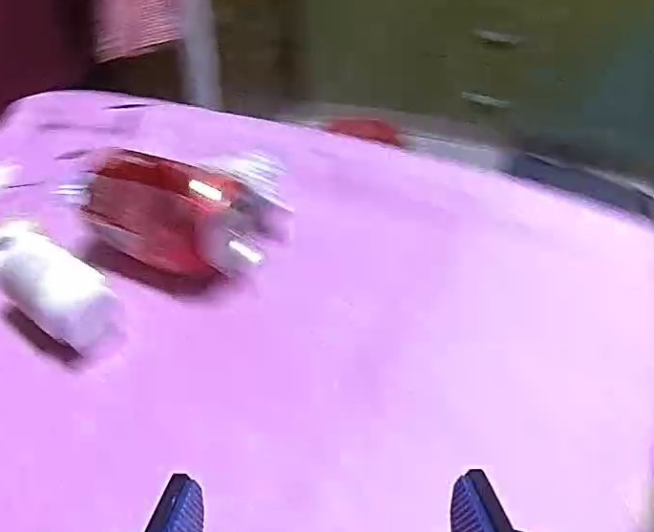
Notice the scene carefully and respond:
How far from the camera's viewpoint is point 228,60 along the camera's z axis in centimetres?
154.8

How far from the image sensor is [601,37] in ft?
4.97

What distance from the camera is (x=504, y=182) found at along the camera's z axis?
40.3 centimetres

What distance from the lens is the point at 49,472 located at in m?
0.26

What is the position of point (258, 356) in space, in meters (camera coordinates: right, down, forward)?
(-0.037, 0.049, 0.316)

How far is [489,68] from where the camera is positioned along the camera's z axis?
5.634ft

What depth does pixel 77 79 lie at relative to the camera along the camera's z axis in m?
1.48

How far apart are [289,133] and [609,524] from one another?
36.0 centimetres

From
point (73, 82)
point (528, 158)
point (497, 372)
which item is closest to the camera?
point (497, 372)

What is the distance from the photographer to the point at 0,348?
0.33 metres

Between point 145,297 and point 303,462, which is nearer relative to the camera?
point 303,462

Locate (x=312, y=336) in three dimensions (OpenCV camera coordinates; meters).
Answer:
(-0.008, 0.039, 0.325)

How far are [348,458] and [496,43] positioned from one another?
166.6 centimetres

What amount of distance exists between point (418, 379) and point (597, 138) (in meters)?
1.72

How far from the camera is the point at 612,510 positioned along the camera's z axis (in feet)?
0.78

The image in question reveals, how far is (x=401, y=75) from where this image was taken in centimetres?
184.0

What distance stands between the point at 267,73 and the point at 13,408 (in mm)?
1654

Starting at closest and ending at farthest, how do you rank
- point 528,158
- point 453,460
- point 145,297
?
point 453,460, point 145,297, point 528,158

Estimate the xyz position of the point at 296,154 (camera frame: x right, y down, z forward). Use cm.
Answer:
(-2.3, -8.6, 44.5)

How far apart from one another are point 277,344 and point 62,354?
129mm

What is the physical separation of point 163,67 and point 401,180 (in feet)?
4.11

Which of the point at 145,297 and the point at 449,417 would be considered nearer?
the point at 449,417
